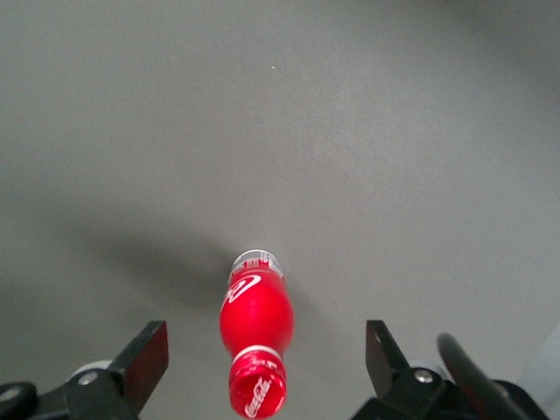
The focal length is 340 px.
Seen from the camera, the bottle at (255, 316) lies at a depth of 197 mm.
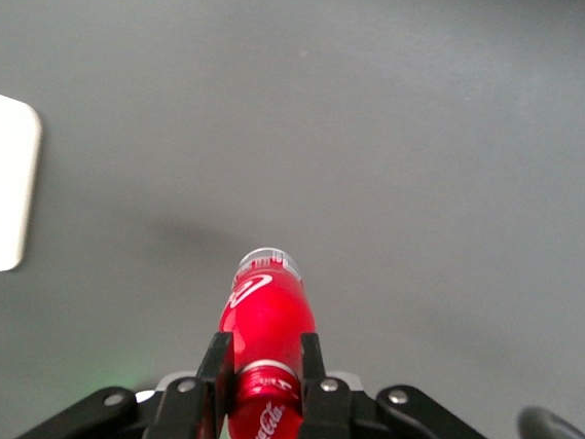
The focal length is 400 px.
Seen from the camera, the bottle at (266, 316) lies at a depth of 177 mm.
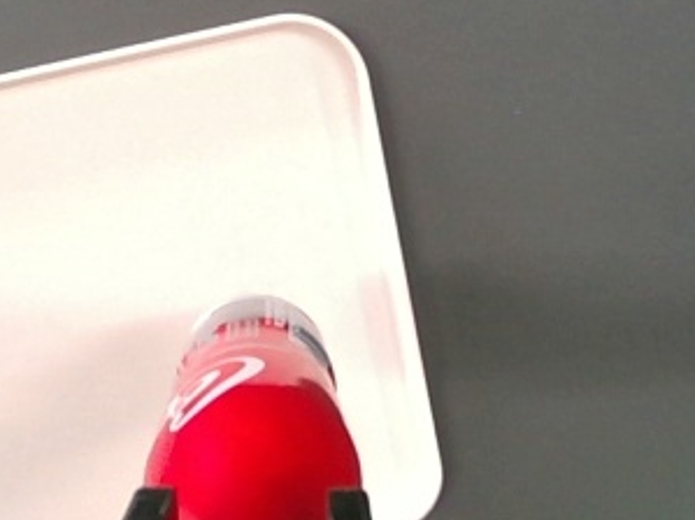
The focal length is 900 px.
Seen from the camera, the bottle at (252, 451) lies at a depth of 171 mm.
